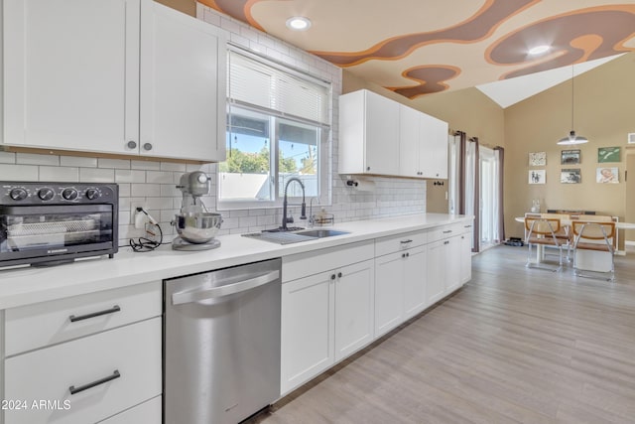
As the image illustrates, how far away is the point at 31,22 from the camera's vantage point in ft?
4.18

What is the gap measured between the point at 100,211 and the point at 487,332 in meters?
3.04

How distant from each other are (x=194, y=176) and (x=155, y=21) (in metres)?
0.78

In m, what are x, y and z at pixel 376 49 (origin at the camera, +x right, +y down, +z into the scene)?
(0.53, -1.45, 2.88)

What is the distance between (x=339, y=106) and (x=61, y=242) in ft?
8.49

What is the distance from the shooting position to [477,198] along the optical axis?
6.37 metres

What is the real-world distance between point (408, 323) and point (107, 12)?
306 centimetres

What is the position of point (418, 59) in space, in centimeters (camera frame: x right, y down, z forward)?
(98, -148, 313)

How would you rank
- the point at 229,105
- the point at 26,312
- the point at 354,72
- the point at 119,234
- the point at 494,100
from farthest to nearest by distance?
the point at 494,100 > the point at 354,72 > the point at 229,105 > the point at 119,234 > the point at 26,312

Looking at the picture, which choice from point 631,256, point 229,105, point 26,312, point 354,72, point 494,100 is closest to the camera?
point 26,312

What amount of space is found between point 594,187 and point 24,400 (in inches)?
347

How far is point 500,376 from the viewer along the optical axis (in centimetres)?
216

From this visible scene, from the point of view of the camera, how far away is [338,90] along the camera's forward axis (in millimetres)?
3281

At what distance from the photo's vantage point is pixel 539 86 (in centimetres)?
703

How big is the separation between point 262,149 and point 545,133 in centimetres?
739

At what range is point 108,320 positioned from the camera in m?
1.19

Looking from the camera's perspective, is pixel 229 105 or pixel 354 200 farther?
pixel 354 200

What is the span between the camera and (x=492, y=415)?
179 centimetres

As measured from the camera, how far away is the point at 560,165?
7105 mm

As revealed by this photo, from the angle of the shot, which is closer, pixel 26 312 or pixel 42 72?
pixel 26 312

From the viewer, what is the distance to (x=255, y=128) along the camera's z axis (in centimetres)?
257

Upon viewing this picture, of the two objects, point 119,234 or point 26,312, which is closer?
point 26,312

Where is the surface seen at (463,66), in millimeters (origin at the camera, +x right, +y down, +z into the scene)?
(1512, -1507, 3332)
